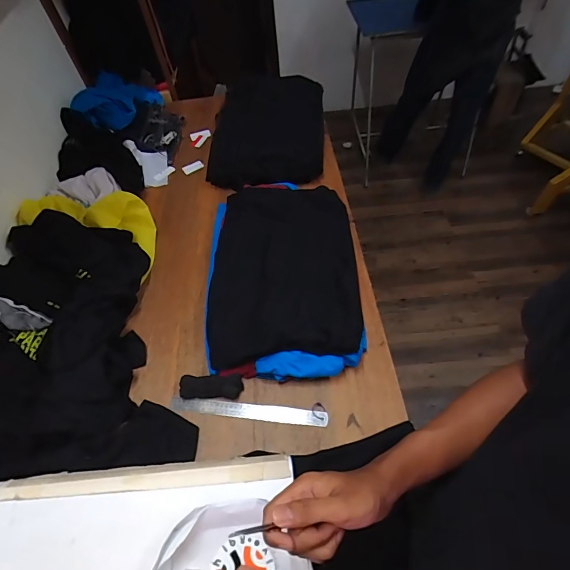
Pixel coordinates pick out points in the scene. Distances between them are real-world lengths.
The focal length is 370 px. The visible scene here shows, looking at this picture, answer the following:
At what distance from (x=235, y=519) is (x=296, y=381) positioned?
1.077ft

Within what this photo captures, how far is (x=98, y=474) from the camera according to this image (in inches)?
21.67

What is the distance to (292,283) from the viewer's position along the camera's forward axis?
865mm

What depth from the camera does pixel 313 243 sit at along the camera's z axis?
0.95 metres

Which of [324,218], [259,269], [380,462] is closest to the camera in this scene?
[380,462]

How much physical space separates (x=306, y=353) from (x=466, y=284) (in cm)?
140.4

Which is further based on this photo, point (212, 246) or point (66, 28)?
point (66, 28)

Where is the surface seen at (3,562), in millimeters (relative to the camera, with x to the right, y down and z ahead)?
(-373, 367, 487)

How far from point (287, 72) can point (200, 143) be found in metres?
1.27

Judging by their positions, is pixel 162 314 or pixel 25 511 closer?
pixel 25 511

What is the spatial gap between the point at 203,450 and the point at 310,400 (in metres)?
0.23

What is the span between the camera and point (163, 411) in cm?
75.3

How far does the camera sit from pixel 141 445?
0.69m

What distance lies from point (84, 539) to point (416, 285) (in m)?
1.67

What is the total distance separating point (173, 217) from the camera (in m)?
1.10

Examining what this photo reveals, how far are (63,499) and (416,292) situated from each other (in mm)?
1643

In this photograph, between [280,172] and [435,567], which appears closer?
[435,567]

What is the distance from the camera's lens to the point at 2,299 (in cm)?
76.2

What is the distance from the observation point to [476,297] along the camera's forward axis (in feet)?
5.89

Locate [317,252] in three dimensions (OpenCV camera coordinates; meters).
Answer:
(0.083, -0.081, 0.926)

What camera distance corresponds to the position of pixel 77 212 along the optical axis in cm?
99.2

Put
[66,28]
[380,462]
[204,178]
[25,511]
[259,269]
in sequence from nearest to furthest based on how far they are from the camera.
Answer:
[380,462] < [25,511] < [259,269] < [204,178] < [66,28]

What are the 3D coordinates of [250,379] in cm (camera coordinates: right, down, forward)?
(-7.3, 20.3, 78.9)
